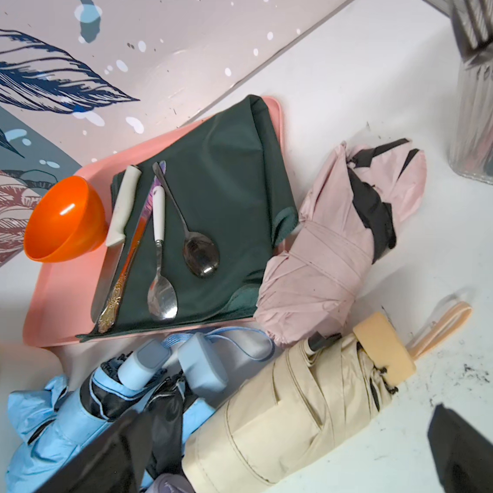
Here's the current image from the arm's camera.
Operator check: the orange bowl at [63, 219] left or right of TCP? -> left
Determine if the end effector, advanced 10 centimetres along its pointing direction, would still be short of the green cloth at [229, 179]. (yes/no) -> yes
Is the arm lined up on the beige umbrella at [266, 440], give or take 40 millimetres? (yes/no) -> no
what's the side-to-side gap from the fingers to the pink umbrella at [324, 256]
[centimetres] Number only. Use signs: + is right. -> 2.7
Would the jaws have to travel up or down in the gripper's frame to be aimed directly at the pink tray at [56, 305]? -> down
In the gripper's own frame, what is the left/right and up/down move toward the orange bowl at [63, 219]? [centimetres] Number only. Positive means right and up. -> [-30.9, -5.0]
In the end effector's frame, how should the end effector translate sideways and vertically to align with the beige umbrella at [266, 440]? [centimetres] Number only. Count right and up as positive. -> [-1.4, -9.8]
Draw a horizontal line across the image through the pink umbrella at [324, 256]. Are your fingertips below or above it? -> below
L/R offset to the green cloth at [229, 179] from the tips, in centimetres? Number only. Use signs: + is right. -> -6.9
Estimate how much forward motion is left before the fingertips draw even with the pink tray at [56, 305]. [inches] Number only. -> 10.4
